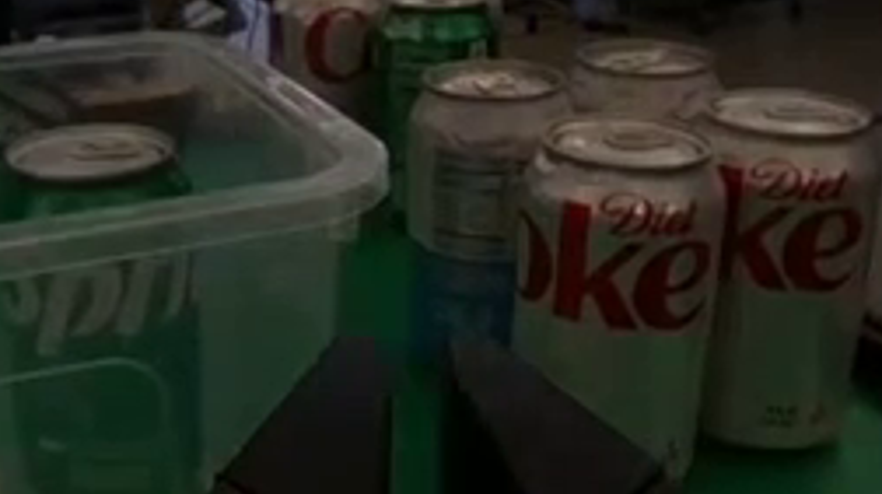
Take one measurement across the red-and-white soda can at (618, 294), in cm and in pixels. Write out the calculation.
Physical span ≈ 6.1 cm
Endpoints: (518, 285), (713, 303)
Span in pixels = sqrt((713 - 518)^2 + (303 - 285)^2) = 196 px
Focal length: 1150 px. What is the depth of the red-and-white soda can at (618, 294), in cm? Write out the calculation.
Depth = focal length * physical span / span in pixels = 1150 * 6.1 / 196 = 35.8 cm
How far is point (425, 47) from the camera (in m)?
0.62
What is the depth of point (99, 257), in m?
0.25
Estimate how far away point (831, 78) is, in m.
3.50
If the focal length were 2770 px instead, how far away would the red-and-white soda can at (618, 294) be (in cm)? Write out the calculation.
Depth = focal length * physical span / span in pixels = 2770 * 6.1 / 196 = 86.2 cm
